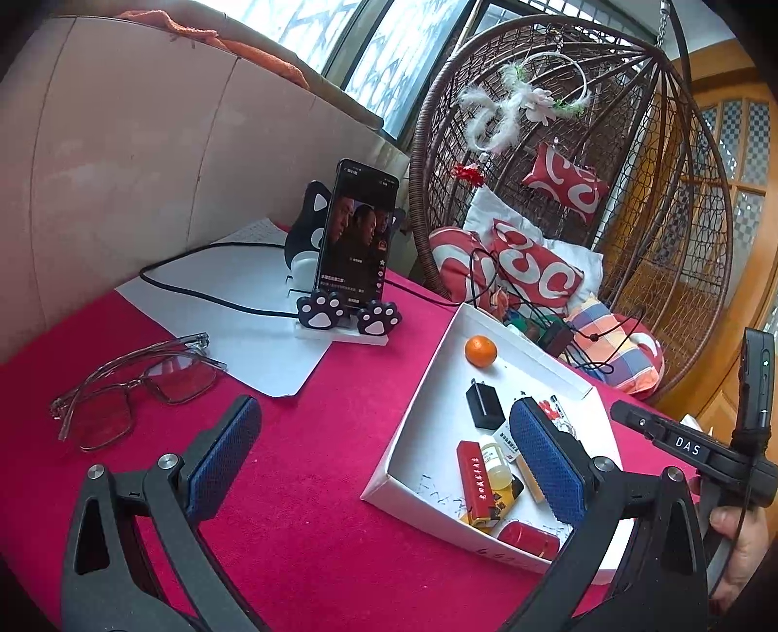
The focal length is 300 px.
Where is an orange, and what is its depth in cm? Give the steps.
Location: (479, 349)
Edge pixels: (469, 361), (491, 340)
Size in the image = √((491 − 469)² + (361 − 340)²) = 30 px
Physical size ≈ 3.7 cm
Depth = focal length × physical size ÷ size in the image = 300 × 3.7 ÷ 30 = 37.0 cm
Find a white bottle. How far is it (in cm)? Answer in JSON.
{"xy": [498, 470], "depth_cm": 18.8}
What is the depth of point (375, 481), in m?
0.150
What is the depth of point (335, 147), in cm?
52.8
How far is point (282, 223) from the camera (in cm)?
49.8
